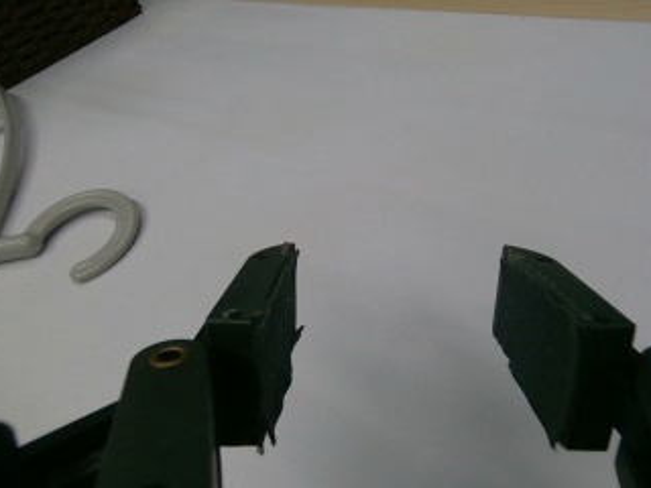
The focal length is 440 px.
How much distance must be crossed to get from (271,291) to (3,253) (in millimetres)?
228

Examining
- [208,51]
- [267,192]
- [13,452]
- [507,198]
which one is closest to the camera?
[13,452]

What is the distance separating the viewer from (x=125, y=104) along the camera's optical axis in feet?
1.148

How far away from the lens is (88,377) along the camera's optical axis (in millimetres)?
189

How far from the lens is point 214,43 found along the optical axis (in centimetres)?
39.9

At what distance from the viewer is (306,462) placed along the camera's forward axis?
0.490 feet

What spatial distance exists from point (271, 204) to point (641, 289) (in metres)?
0.175

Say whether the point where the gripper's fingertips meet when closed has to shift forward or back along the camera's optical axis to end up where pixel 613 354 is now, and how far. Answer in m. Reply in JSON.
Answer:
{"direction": "back", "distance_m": 0.045}

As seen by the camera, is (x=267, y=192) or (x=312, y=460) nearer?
(x=312, y=460)

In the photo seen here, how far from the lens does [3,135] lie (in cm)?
34.6

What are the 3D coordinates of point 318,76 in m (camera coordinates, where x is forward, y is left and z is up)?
(0.327, 0.005, 0.124)

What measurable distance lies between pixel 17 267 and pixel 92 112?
0.515ft

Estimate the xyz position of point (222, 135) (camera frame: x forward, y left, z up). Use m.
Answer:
(0.296, 0.067, 0.072)

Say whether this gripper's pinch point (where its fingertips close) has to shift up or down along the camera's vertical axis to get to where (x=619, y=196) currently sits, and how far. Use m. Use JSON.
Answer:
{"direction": "up", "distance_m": 0.031}

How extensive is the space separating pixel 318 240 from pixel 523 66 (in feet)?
0.635

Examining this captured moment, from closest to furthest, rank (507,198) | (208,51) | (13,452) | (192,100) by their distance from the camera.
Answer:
(13,452)
(507,198)
(192,100)
(208,51)

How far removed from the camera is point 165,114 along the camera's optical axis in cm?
32.7

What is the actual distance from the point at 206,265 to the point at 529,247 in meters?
0.152

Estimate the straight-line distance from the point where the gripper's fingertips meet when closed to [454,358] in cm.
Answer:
7.0

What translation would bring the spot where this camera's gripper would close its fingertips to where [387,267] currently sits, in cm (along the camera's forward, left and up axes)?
(8.6, -1.2, -0.2)

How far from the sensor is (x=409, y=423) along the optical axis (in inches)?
5.92

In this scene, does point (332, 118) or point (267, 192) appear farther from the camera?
point (332, 118)

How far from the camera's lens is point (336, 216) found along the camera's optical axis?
22.5 centimetres

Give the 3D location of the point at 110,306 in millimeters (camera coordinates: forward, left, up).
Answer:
(213, 100, -29)

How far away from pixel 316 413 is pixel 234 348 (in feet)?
0.329

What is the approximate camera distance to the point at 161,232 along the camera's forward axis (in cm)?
24.1

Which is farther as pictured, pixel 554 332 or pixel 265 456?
pixel 265 456
